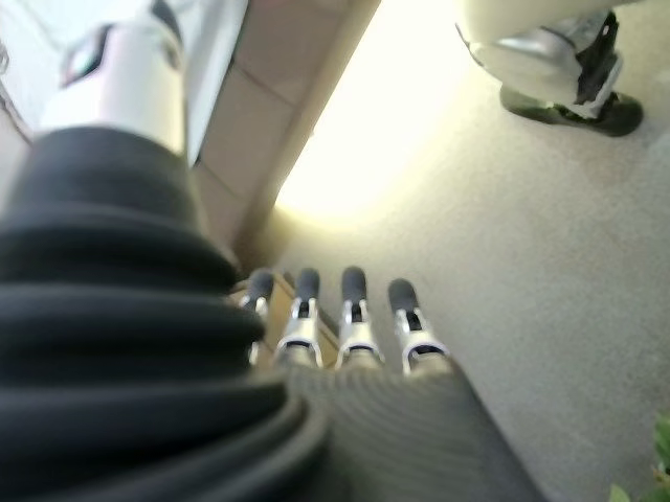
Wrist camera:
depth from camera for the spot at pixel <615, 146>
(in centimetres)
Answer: 45.9 centimetres.
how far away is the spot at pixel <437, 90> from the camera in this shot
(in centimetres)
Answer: Maybe 57.0 centimetres.
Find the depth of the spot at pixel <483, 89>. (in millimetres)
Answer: Around 533 millimetres.
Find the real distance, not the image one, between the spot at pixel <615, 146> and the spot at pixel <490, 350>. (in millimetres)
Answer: Just about 395 millimetres.
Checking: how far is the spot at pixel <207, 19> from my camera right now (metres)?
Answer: Maybe 0.490 metres.
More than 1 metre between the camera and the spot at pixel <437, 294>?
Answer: no
